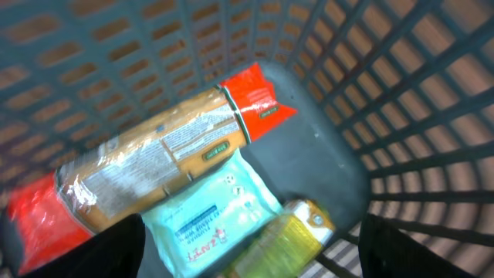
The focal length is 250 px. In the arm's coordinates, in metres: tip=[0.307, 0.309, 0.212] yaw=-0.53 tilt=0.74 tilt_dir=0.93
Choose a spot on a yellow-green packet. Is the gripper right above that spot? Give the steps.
Yellow-green packet: pixel (292, 239)
Where the gripper would land: (228, 218)
Error right in the picture ≈ 0.058 m
Error up in the picture ≈ -0.017 m
Picture right, in the arm's axes = (cos(yaw), sin(yaw)) = (cos(-0.53), sin(-0.53)) = (0.863, -0.506)
Picture up, in the arm's axes = (-sin(yaw), cos(yaw)) = (0.506, 0.863)
Move = error right × picture right + error up × picture up = 0.058 × (0.863, -0.506) + (-0.017) × (0.506, 0.863) = (0.041, -0.044) m
Goal = tip + move = (0.307, 0.309) + (0.041, -0.044) = (0.348, 0.265) m
Distance to move = √(0.041² + (-0.044)²) = 0.060 m
Lined up (within 0.02 m)? 0.060 ≥ 0.02, so no
